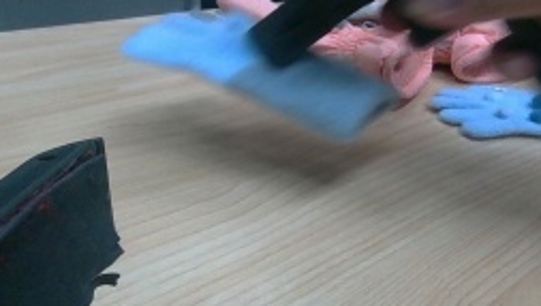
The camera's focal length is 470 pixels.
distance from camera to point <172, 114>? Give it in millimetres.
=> Roughly 308 millimetres.
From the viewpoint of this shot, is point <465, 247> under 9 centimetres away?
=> No.
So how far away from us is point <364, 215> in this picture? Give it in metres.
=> Roughly 0.220 metres.
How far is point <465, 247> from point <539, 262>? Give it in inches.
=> Roughly 1.2 inches.
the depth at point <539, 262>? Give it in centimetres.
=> Roughly 19.4 centimetres.
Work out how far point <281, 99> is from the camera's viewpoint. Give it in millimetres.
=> Roughly 223 millimetres.
